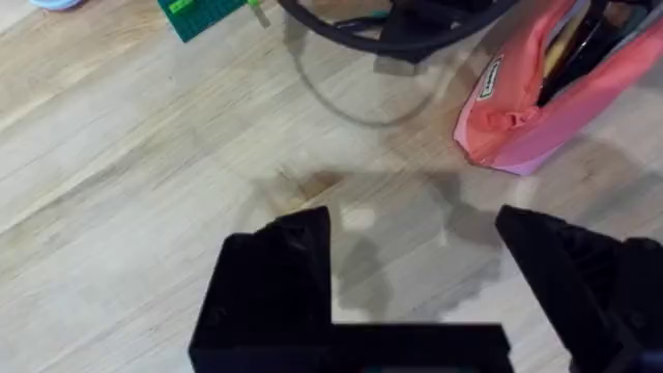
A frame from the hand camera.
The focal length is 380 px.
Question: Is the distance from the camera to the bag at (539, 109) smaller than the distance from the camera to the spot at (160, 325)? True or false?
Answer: True

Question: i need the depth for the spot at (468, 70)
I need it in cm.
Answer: Roughly 36.2 cm

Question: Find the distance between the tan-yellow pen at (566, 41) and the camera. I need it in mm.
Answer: Roughly 322 mm

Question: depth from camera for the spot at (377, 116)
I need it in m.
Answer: Roughly 0.364 m

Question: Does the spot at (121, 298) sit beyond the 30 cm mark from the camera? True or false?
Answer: True

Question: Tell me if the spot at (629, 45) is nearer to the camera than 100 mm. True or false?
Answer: False

